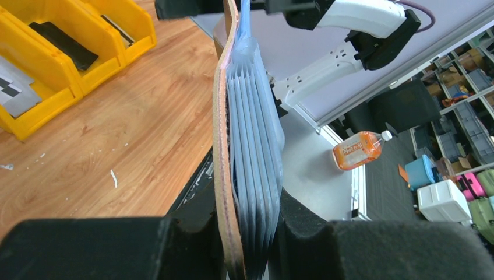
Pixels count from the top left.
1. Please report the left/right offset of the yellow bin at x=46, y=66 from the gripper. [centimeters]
left by 33.2
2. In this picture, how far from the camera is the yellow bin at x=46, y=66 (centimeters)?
39.8
